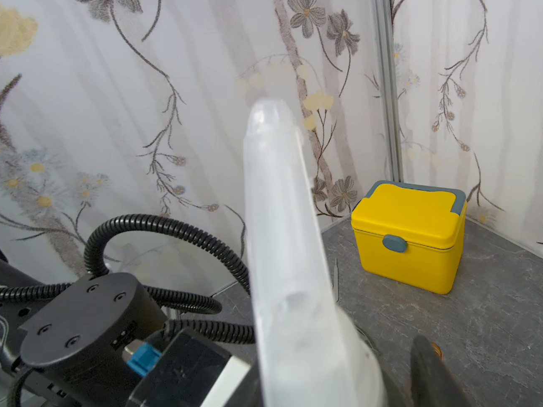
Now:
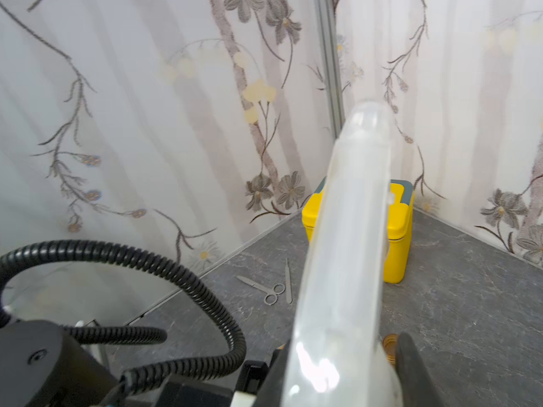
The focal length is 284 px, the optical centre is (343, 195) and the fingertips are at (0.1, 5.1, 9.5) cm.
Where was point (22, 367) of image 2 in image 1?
[110, 303]
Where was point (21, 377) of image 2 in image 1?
[108, 309]
